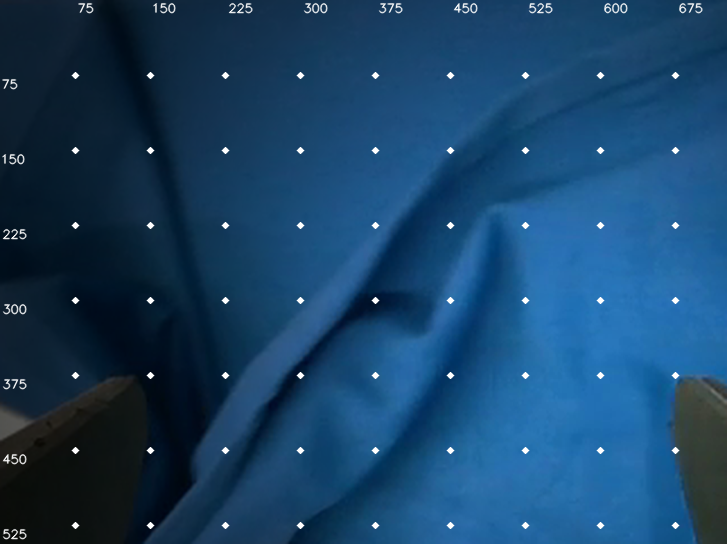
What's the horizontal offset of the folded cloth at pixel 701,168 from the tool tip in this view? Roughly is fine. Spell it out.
right ten centimetres
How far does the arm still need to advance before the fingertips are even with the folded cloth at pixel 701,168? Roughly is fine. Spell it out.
fourteen centimetres
